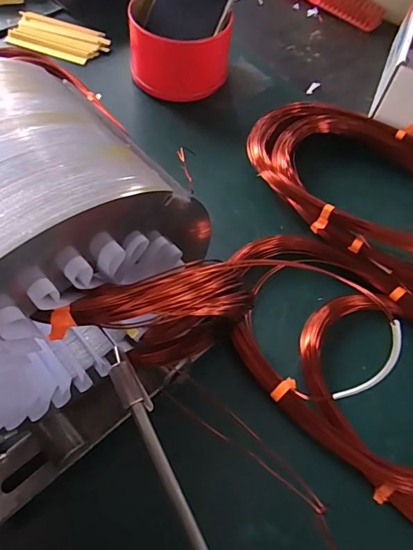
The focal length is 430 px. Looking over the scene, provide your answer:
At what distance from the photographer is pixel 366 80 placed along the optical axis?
0.485 metres

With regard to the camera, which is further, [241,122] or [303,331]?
[241,122]

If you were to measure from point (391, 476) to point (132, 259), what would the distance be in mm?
222

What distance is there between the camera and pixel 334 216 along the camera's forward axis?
342 millimetres

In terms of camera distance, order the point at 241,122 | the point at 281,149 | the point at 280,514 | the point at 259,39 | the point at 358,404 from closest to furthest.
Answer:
the point at 280,514, the point at 358,404, the point at 281,149, the point at 241,122, the point at 259,39

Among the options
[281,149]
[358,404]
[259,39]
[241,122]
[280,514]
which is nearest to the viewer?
[280,514]

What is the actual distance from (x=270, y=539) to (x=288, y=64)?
469 mm

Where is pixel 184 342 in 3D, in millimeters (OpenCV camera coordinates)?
(-12, 35, 224)

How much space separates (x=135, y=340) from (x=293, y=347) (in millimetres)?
139

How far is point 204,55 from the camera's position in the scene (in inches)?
15.95

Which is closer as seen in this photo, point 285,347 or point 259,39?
point 285,347

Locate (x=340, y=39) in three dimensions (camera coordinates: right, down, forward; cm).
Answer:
(16.6, -29.4, 52.9)

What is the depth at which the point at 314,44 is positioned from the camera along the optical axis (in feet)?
1.698

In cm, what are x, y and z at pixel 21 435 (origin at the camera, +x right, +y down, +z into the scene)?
(-10.8, 9.4, 24.7)

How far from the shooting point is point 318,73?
1.601ft

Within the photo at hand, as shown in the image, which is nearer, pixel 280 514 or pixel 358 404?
pixel 280 514

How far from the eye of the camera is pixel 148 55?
16.01 inches

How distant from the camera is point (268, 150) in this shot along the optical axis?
395mm

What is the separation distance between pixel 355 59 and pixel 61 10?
356 millimetres

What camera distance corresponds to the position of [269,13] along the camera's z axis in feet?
1.788

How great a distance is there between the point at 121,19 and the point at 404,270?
456mm

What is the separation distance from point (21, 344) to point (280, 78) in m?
0.436

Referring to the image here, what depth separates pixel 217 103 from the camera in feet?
1.474
